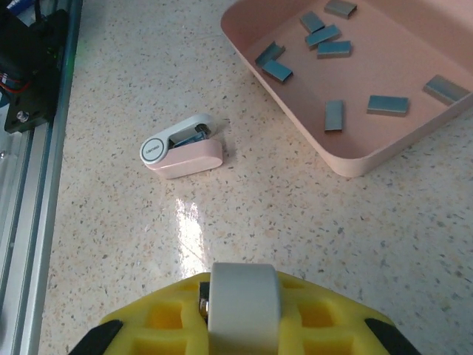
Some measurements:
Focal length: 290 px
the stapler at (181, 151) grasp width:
4.2 centimeters
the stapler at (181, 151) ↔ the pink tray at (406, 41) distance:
19.6 centimeters
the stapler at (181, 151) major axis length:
6.2 centimeters
